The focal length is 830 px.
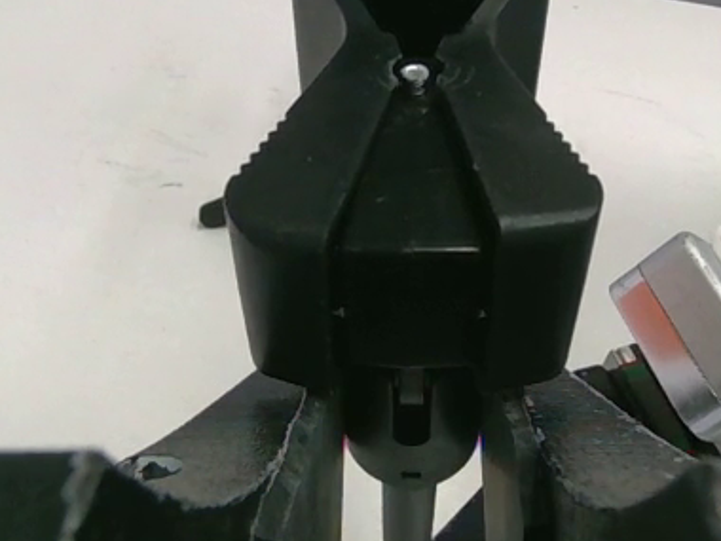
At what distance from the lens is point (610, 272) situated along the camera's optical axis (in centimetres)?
47.7

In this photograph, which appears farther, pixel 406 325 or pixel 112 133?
pixel 112 133

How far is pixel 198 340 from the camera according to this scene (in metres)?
0.441

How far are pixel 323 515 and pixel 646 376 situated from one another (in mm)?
153

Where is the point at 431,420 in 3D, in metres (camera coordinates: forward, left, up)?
(0.116, -0.010, -0.021)

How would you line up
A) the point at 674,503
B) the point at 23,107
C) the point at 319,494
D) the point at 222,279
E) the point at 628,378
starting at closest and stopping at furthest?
the point at 674,503 < the point at 319,494 < the point at 628,378 < the point at 222,279 < the point at 23,107

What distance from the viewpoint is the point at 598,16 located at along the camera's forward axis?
24.83 inches

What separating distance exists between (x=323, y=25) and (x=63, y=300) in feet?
1.215

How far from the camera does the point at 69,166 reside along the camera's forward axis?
51.1 cm

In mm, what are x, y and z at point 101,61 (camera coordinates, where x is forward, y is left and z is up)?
(571, 176, 143)

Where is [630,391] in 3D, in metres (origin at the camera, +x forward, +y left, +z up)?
(0.220, -0.073, -0.033)

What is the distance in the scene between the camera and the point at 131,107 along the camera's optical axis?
1.787ft

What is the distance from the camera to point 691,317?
178 mm

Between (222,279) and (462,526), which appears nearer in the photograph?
(462,526)

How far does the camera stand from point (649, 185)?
20.53 inches

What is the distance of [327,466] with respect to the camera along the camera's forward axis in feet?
0.298

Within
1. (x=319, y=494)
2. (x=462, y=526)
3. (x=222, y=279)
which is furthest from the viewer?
(x=222, y=279)

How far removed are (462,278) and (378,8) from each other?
56 millimetres

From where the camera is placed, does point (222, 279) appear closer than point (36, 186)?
Yes

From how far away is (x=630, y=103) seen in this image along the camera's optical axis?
0.570 m

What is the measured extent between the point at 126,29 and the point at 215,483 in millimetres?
578

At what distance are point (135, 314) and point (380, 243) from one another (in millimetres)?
386
